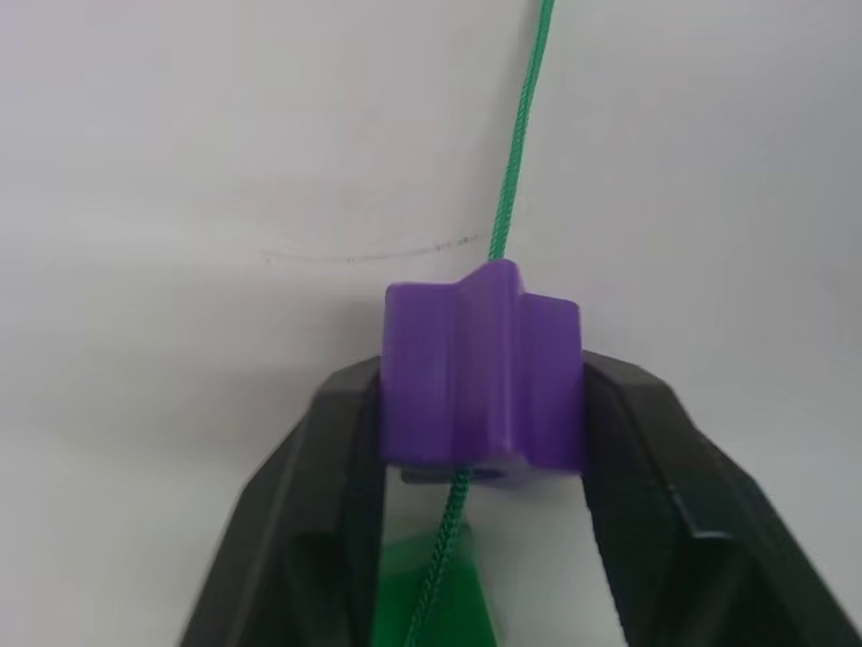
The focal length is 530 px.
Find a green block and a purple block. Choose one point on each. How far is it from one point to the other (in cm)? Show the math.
Green block: pixel (459, 620), depth ~ 8.5 cm
Purple block: pixel (482, 364), depth ~ 7.5 cm
Offset in the image plane ~ 4.2 cm
Depth offset = 8.5 - 7.5 = 1.0 cm
Distance = sqrt(offset in the image plane**2 + depth offset**2) = sqrt(4.2**2 + 1.0**2) = 4.3 cm
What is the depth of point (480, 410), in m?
0.073
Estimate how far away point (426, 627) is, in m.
0.084
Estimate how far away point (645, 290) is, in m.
0.109
